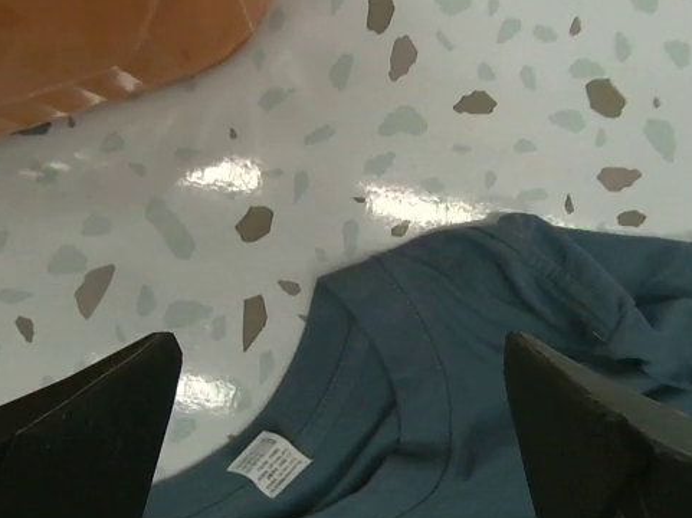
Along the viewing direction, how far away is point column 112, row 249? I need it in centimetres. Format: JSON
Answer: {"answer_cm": 26.0}
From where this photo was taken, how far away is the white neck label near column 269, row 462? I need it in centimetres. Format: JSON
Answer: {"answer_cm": 26.8}
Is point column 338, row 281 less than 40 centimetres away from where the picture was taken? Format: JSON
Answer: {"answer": true}
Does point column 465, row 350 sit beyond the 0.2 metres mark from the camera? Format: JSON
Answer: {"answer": true}
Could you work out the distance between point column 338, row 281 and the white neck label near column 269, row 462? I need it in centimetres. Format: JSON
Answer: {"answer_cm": 9.3}
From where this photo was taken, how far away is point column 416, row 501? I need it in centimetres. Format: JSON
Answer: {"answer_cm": 26.9}
